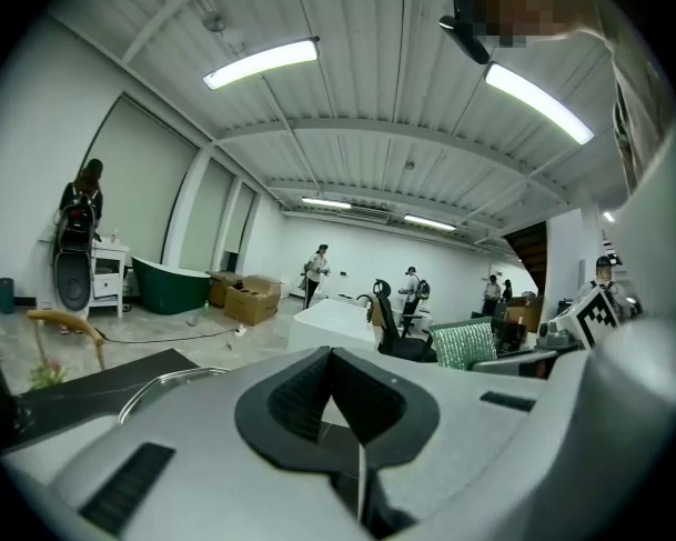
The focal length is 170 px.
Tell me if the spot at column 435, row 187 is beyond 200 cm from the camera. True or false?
True.

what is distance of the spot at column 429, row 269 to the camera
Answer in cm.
About 460.7 cm.

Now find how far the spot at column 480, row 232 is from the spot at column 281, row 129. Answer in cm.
About 511.7 cm.

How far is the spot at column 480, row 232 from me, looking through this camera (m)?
About 3.743 m.

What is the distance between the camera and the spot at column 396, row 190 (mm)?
About 3275 mm.

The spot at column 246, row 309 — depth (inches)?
About 89.2 in.

